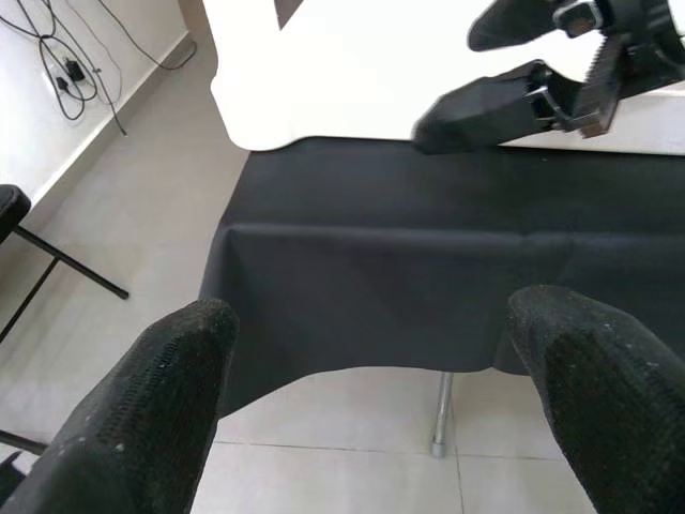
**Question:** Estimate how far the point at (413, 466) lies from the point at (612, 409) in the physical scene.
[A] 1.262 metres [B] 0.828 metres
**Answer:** B

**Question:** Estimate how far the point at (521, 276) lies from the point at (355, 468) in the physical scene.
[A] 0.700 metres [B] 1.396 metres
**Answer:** A

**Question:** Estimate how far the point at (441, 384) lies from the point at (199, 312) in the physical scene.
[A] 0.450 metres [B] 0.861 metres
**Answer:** B

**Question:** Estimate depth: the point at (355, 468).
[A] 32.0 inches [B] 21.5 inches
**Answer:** A

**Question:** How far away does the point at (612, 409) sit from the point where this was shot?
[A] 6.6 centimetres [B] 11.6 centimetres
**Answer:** A

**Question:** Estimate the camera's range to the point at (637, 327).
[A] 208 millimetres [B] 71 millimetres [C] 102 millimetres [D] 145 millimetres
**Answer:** B

